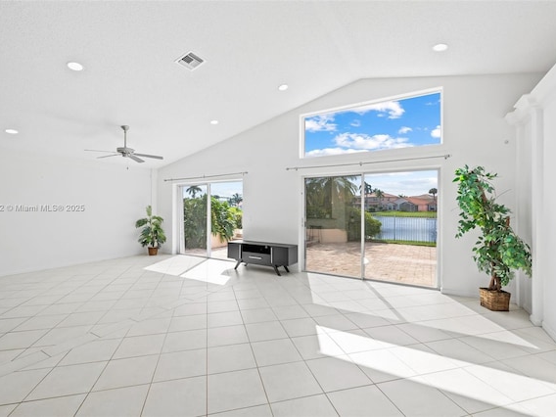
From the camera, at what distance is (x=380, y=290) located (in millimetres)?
4041

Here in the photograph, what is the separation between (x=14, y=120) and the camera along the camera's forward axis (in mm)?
3822

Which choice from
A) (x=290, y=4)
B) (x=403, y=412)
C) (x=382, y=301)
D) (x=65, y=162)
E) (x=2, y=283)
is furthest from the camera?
(x=65, y=162)

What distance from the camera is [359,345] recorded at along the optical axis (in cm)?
242

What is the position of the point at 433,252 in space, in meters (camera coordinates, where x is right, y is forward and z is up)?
(2.41, 4.14, -0.68)

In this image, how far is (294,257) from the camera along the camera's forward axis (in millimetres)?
4965

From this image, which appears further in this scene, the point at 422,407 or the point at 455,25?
the point at 455,25

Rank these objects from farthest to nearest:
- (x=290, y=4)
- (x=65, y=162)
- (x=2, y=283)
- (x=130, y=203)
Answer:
(x=130, y=203), (x=65, y=162), (x=2, y=283), (x=290, y=4)

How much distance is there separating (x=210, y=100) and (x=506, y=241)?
434cm

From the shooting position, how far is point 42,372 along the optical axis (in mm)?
1986

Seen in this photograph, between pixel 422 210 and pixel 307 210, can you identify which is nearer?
pixel 422 210

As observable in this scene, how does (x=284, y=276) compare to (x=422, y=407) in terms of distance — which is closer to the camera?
(x=422, y=407)

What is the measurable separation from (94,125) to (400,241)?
5.43m

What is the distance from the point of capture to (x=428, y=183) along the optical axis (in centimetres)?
414

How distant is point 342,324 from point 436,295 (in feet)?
6.11

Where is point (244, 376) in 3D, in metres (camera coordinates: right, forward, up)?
(-0.26, 1.97, -1.26)

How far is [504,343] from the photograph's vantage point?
2492mm

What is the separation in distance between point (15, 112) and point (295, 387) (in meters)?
4.93

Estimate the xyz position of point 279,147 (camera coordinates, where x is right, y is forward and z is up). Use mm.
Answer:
(22, 5311, 1235)

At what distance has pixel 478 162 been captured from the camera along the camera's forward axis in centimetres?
373

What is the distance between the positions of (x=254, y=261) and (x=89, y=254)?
3.99 metres

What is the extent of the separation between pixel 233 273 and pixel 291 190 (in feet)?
6.45

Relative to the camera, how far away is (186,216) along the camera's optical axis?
280 inches
